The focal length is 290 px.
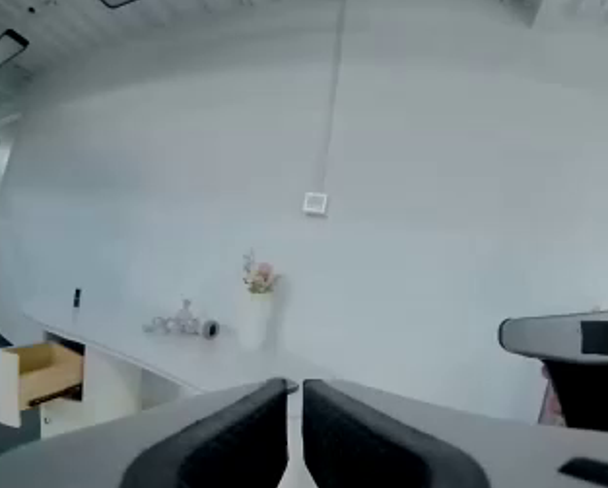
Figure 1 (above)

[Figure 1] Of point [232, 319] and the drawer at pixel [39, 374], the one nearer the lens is the drawer at pixel [39, 374].
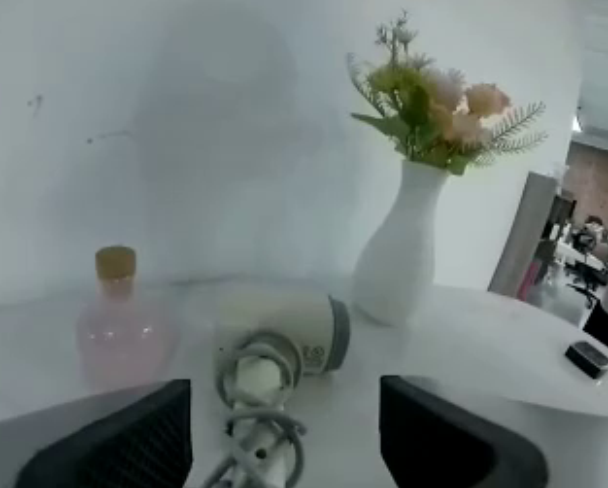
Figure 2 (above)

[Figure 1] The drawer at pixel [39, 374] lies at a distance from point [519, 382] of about 161.1 cm.
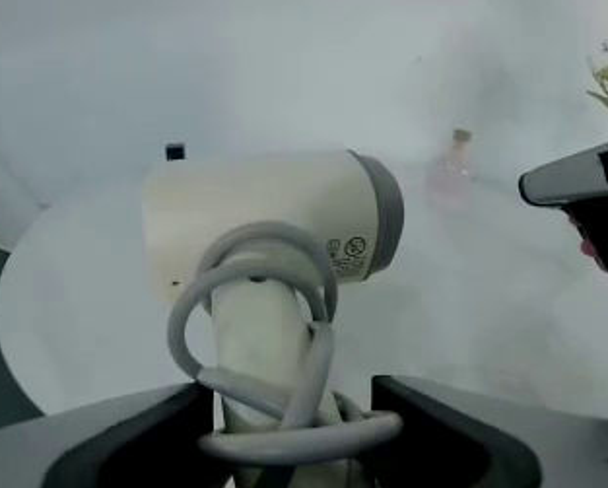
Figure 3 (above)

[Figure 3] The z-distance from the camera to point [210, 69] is 57.7 cm.
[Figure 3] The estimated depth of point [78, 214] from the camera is 28.4 cm.
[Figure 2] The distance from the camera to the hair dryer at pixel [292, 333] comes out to 23.2 cm.
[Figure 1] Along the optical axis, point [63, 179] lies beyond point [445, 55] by 48.1 cm.
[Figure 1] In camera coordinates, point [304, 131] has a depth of 126.2 cm.
